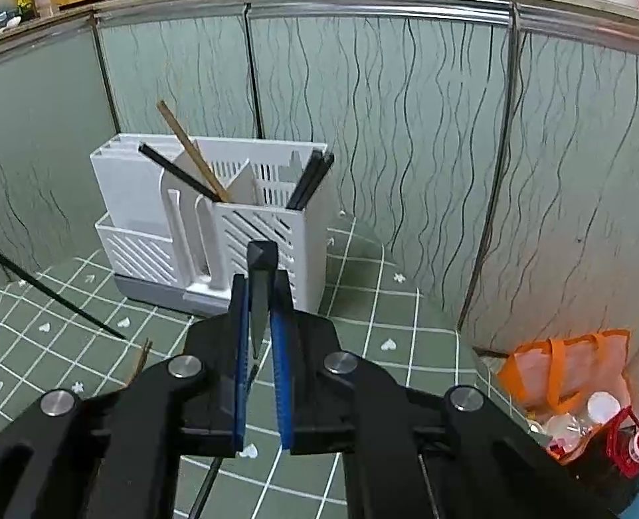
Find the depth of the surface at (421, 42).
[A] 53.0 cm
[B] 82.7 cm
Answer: A
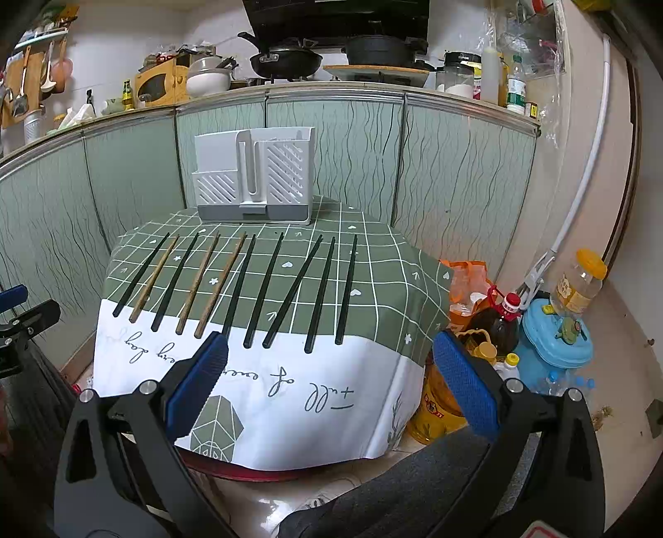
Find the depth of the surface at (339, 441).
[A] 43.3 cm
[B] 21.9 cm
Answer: B
